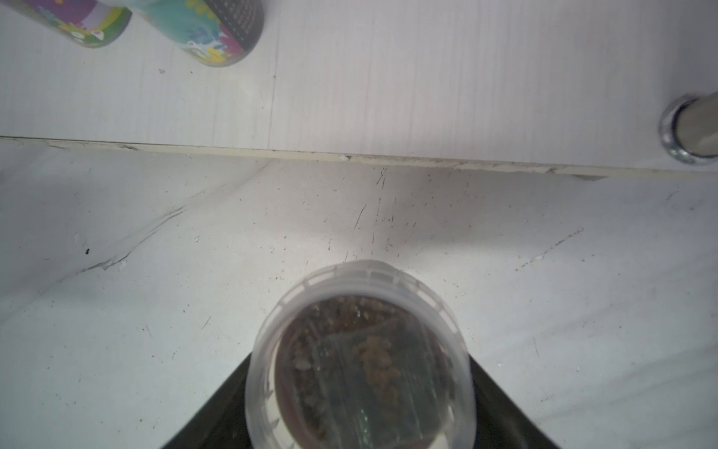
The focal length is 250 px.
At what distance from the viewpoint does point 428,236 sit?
195mm

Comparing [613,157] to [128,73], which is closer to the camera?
[613,157]

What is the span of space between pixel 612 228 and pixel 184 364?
1.153 ft

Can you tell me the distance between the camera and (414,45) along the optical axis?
0.138m

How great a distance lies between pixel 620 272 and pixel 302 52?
255 millimetres

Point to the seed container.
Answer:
(359, 361)

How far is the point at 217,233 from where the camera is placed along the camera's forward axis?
218 mm

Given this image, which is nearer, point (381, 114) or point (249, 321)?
point (381, 114)

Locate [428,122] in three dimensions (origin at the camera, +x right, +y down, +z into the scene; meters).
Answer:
(0.040, -0.048, 0.136)

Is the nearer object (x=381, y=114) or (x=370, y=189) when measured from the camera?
(x=381, y=114)

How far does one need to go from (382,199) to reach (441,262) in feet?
0.210

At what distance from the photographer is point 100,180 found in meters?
0.235

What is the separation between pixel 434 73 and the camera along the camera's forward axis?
136 millimetres

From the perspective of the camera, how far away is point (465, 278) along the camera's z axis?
0.191m

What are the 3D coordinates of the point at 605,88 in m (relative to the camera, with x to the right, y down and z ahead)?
(0.125, -0.061, 0.125)

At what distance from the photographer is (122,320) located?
226 mm

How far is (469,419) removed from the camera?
62 millimetres

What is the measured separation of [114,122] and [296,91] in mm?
121
